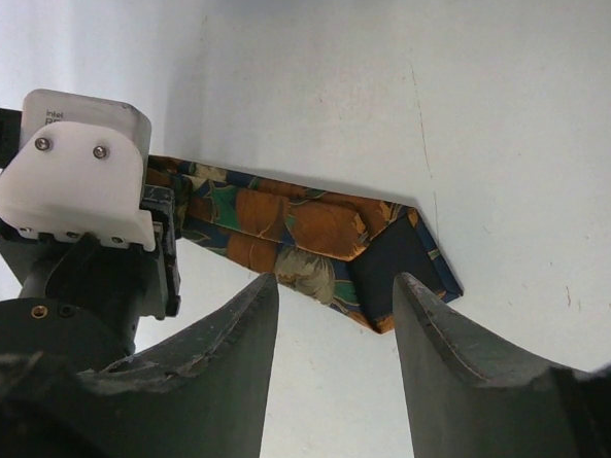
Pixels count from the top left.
Input: Quick one: depth of point x=318, y=25? Give it in centimeters. Leave out the unit.
Output: 28.8
Input: Where in the image do you see the pale worktop, and how far from the camera (in centimeters)?
Output: x=566, y=137, 20.7 cm
